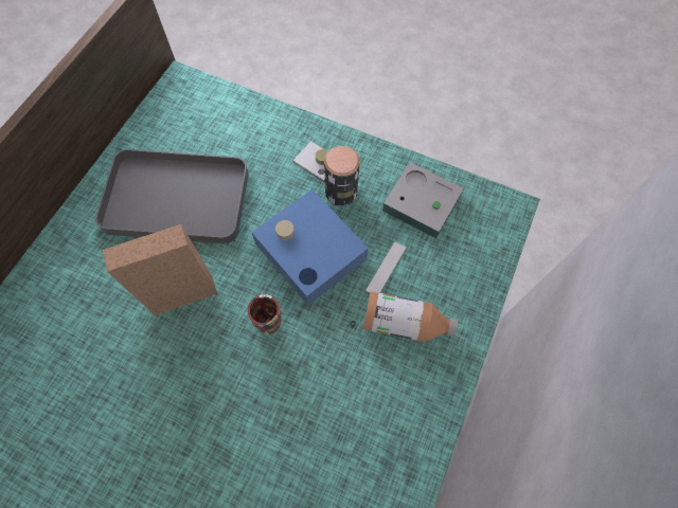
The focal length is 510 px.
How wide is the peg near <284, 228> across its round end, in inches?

1.3 inches

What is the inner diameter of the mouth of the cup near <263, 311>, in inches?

1.8 inches

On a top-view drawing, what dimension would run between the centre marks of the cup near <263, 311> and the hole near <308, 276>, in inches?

4.0 inches

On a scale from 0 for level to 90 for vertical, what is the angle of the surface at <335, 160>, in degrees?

0 deg

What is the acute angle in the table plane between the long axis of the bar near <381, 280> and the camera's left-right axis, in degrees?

60 deg

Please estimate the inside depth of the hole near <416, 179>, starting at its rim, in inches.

0.3 inches

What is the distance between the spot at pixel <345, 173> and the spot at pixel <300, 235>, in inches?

5.6 inches

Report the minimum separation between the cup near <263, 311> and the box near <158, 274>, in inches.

3.4 inches

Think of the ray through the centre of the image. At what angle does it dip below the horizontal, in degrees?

66 deg

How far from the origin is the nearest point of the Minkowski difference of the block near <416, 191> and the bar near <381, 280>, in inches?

2.0 inches

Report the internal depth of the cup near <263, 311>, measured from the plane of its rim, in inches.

3.0 inches

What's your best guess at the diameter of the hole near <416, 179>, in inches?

1.7 inches

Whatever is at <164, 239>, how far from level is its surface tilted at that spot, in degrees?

0 deg

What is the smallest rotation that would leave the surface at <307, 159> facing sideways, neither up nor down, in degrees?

90 deg

